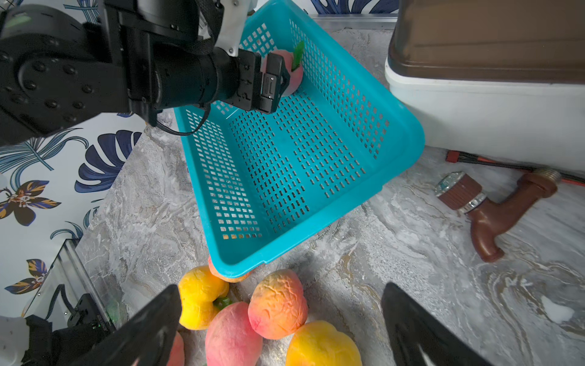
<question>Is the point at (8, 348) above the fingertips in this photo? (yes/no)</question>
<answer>No.</answer>
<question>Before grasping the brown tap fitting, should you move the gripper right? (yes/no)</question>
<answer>Yes</answer>
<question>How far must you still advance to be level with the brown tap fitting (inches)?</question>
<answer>Roughly 4.4 inches.</answer>
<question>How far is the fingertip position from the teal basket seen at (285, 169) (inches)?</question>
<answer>About 10.6 inches from the teal basket.</answer>
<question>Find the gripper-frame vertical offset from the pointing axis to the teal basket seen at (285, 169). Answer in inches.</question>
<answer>It's 2.3 inches down in the gripper's frame.</answer>
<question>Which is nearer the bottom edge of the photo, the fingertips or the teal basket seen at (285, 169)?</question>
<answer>The fingertips are nearer the bottom of the photo than the teal basket seen at (285, 169).</answer>
